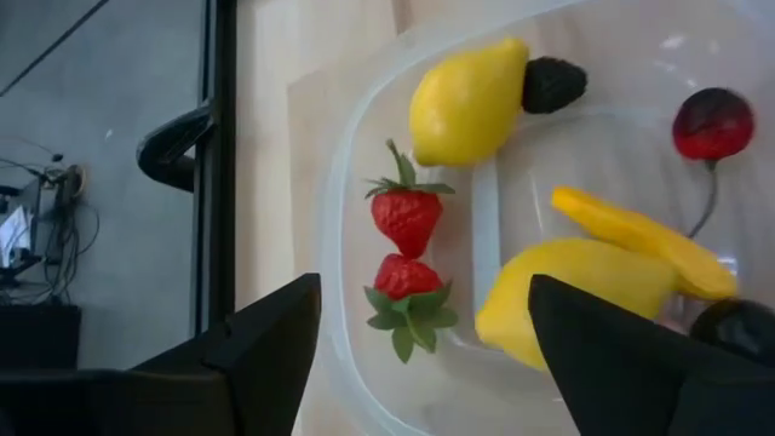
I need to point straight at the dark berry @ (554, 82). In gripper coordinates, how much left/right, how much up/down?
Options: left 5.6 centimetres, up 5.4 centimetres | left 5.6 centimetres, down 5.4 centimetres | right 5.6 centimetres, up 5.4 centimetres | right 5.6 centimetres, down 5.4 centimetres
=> right 5.6 centimetres, up 5.4 centimetres
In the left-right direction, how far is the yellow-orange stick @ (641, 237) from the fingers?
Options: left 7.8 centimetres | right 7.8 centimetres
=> right 7.8 centimetres
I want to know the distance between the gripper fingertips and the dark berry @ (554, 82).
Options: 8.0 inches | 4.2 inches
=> 4.2 inches
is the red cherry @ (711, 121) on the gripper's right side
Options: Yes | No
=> Yes
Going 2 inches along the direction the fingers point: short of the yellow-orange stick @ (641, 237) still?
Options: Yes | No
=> No
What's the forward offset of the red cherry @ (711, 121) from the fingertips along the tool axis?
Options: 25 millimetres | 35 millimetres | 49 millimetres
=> 35 millimetres
